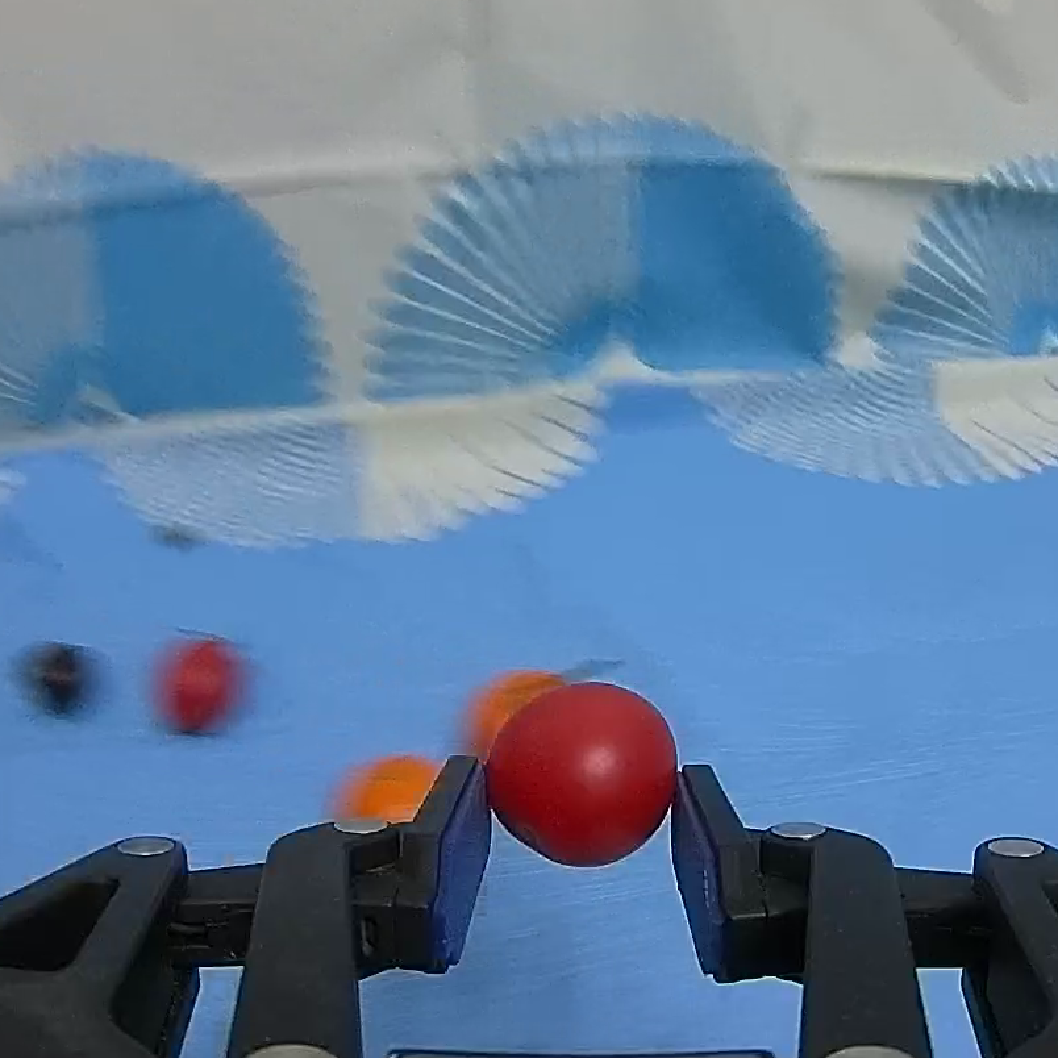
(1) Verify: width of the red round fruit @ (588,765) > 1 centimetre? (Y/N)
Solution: Y
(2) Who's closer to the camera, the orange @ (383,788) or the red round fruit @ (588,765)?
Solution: The red round fruit
